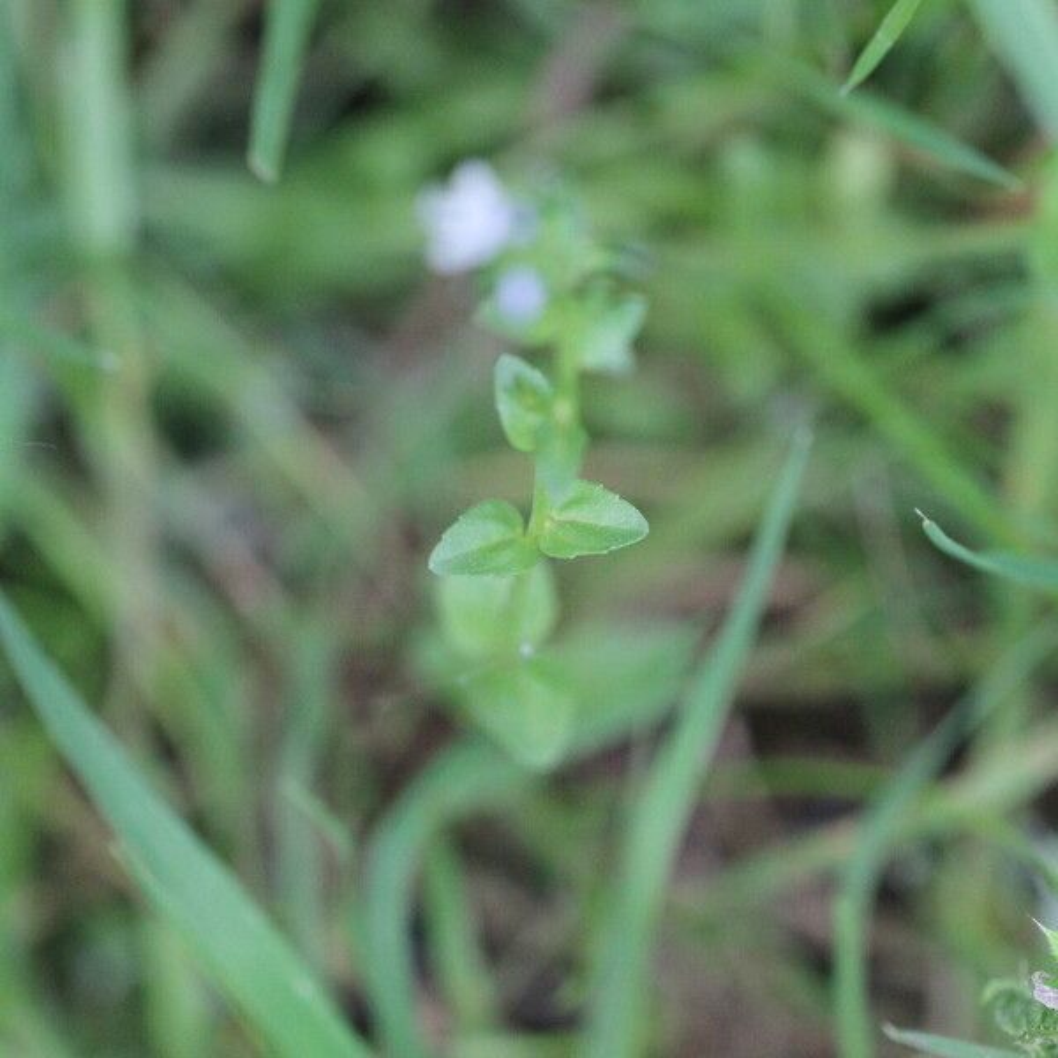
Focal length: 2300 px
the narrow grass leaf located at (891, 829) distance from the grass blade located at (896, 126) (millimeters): 71
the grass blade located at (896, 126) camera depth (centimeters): 21
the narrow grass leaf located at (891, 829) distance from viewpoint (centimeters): 23
